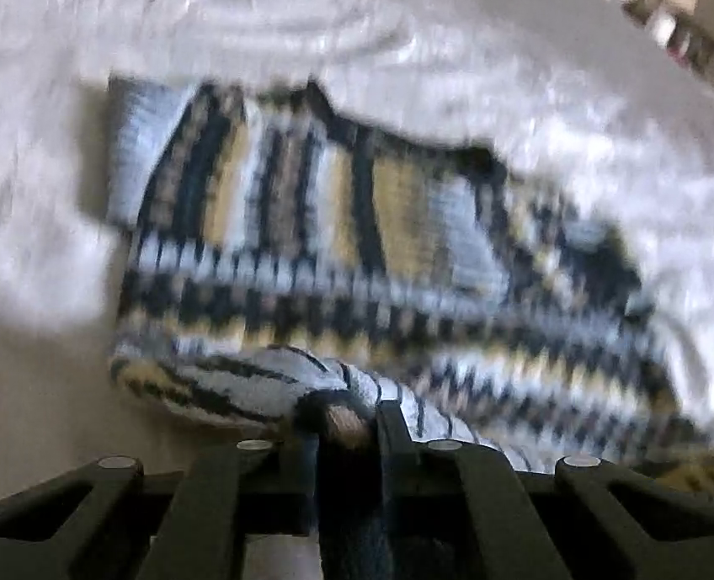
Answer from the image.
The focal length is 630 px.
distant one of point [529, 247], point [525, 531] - point [529, 247]
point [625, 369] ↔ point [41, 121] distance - 444 millimetres
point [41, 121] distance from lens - 372 millimetres
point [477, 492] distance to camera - 86 millimetres
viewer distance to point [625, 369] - 427 millimetres
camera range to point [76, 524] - 74 millimetres
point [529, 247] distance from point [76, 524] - 443 millimetres
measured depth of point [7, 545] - 66 millimetres
